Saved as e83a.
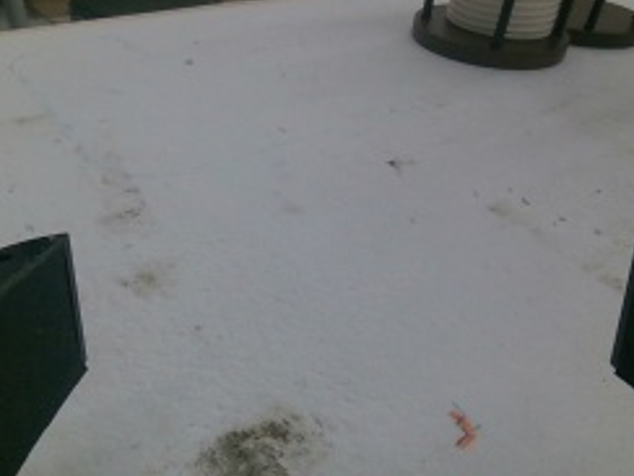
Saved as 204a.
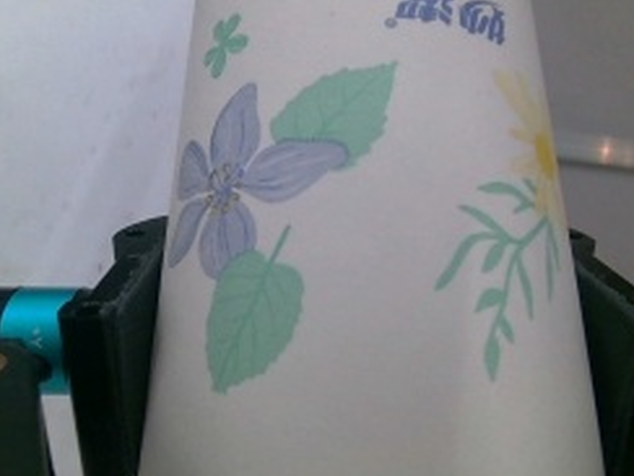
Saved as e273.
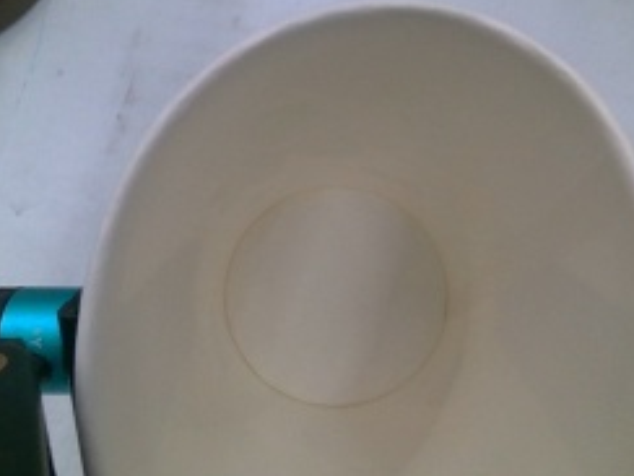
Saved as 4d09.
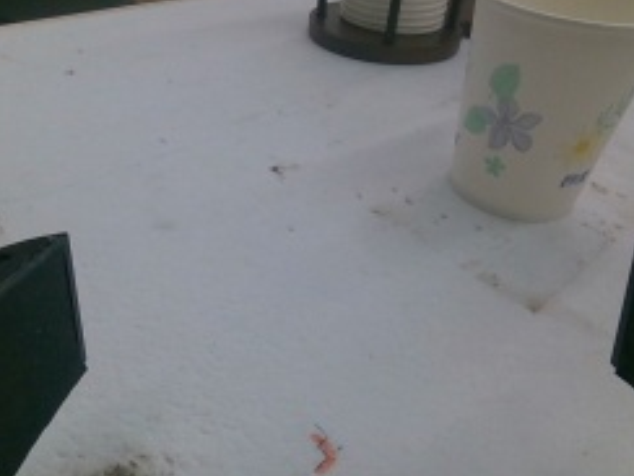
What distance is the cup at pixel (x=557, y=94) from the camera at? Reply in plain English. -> The cup at pixel (x=557, y=94) sits 199 mm from the camera.
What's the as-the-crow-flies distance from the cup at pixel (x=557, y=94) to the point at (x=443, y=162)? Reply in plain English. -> The vector from the cup at pixel (x=557, y=94) to the point at (x=443, y=162) has a length of 75 mm.
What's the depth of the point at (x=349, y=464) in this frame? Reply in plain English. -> The depth of the point at (x=349, y=464) is 135 mm.
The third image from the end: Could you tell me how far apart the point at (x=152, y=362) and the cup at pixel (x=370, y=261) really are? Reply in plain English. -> The cup at pixel (x=370, y=261) lies at a distance from the point at (x=152, y=362) of about 36 mm.
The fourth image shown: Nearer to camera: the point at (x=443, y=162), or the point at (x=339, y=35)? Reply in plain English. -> Depth-wise, of the point at (x=443, y=162) and the point at (x=339, y=35), the nearer is the point at (x=443, y=162).
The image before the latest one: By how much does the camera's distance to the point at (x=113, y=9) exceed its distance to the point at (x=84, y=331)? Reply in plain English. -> Along the optical axis, the point at (x=113, y=9) is offset behind the point at (x=84, y=331) by 129 mm.
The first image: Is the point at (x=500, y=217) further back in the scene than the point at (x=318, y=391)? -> Yes
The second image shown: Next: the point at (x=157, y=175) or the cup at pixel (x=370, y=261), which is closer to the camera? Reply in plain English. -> Depth-wise, of the point at (x=157, y=175) and the cup at pixel (x=370, y=261), the nearer is the cup at pixel (x=370, y=261).
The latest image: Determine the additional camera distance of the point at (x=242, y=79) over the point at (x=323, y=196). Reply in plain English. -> The camera's distance to the point at (x=242, y=79) is greater than its distance to the point at (x=323, y=196) by 101 mm.
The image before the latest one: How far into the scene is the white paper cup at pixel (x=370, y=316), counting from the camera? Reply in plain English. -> Measured from the camera, the white paper cup at pixel (x=370, y=316) is 115 mm away.
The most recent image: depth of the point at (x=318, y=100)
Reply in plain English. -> The point at (x=318, y=100) is at a depth of 317 mm.
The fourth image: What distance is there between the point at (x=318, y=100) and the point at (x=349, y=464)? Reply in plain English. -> The estimated distance from the point at (x=349, y=464) to the point at (x=318, y=100) is 225 mm.
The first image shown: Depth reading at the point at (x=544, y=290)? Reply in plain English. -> Measured from the camera, the point at (x=544, y=290) is 194 mm away.
